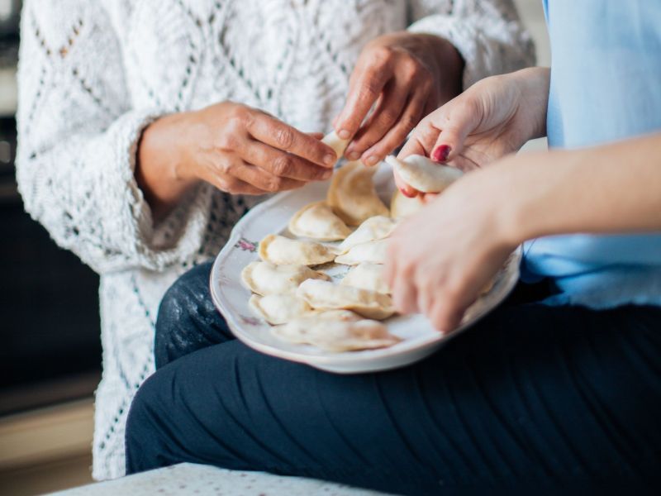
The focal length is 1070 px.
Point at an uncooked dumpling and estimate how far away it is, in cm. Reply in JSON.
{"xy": [336, 333], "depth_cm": 95.7}
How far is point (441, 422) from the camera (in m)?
0.952
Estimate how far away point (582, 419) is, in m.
0.928
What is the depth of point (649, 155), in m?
0.815
